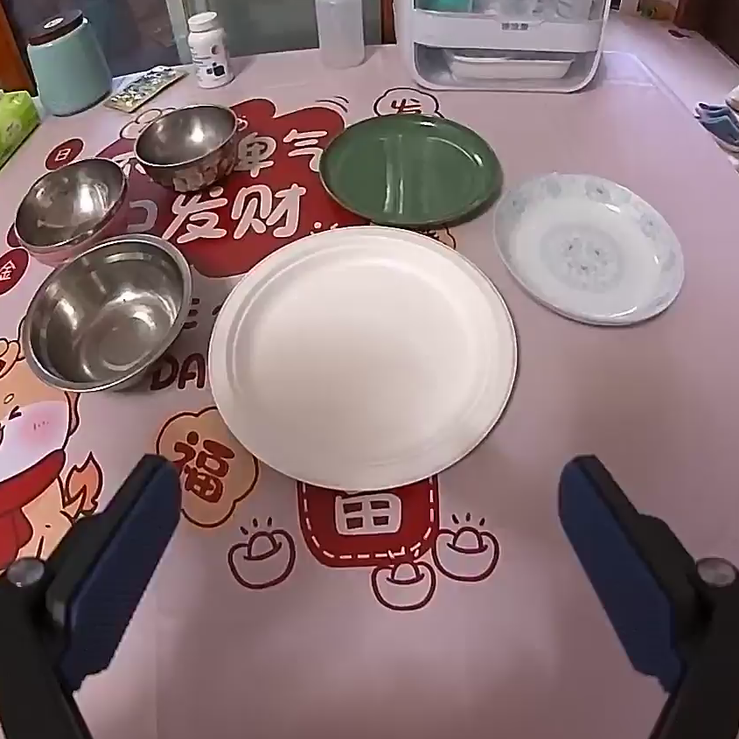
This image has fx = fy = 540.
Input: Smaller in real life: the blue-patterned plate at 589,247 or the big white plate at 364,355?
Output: the blue-patterned plate
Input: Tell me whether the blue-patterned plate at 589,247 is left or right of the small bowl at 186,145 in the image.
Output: right
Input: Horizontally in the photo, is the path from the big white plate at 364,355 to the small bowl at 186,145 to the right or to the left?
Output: left
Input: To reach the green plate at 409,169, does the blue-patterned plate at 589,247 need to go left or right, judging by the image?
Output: left
